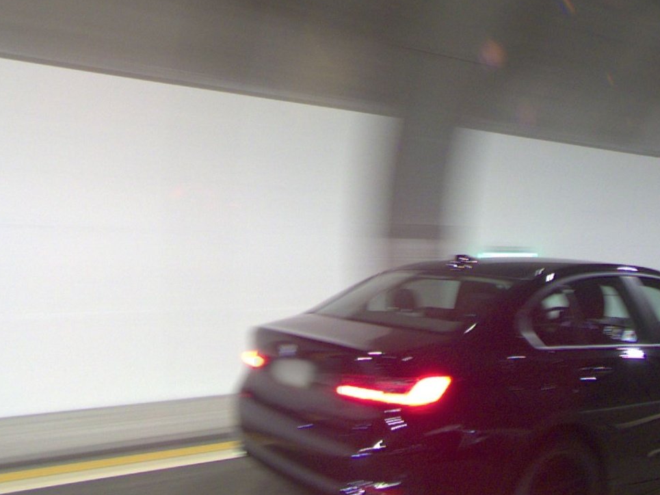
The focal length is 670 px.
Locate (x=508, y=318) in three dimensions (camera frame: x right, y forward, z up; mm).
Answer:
(854, 3326, -333)

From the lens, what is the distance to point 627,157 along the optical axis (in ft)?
35.5

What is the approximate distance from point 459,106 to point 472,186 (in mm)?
1109

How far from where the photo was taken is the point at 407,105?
8.11 metres

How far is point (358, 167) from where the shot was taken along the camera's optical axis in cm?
798

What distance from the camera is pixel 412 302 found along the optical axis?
135 inches

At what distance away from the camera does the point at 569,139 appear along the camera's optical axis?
32.7 ft

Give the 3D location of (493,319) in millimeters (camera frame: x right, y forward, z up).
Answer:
(773, 3274, -332)

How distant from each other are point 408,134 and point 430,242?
139 centimetres

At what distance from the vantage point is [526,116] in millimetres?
9276

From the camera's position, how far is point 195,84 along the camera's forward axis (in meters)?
6.63

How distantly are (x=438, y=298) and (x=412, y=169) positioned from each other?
5231 millimetres

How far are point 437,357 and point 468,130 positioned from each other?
6063mm

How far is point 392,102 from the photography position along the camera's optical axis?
804 cm

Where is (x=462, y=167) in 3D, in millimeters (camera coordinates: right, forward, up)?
(1707, 8928, 999)

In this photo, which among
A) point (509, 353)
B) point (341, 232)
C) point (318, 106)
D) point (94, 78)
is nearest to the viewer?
point (509, 353)

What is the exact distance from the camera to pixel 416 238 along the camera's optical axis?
8.65 meters

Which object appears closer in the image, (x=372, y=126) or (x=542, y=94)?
(x=372, y=126)

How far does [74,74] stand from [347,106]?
307 centimetres

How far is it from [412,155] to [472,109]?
104cm

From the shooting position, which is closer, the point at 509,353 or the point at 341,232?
the point at 509,353

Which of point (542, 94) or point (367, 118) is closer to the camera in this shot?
point (367, 118)

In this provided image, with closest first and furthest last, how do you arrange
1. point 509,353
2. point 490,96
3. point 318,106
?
point 509,353 → point 318,106 → point 490,96
